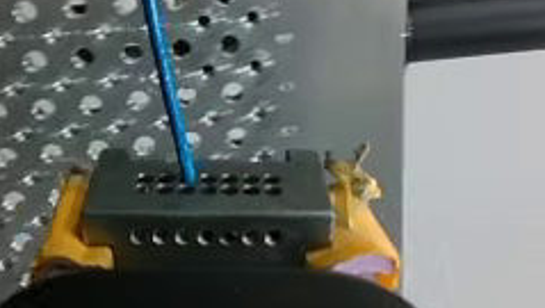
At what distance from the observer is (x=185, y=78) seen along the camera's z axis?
1.005 ft

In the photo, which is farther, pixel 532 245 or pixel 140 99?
pixel 532 245

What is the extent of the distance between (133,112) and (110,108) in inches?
0.41

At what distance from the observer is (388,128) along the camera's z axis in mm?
325

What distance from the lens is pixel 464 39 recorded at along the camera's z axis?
0.35 metres

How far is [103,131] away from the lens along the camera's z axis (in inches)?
12.20

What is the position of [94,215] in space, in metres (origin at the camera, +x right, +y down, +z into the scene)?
(-0.031, 0.011, 0.117)

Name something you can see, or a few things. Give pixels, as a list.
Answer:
- dark connector (204, 204)

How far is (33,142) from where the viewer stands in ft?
1.01

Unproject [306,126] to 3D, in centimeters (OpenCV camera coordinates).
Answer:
(1.6, -1.3, 32.0)

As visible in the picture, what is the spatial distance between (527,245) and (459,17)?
16.4 cm

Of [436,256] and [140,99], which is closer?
[140,99]

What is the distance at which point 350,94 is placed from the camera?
0.32 m

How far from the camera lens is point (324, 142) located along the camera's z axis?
0.32 metres

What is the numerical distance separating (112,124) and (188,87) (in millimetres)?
39

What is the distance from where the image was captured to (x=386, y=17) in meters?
0.31

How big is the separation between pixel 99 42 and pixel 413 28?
5.90 inches
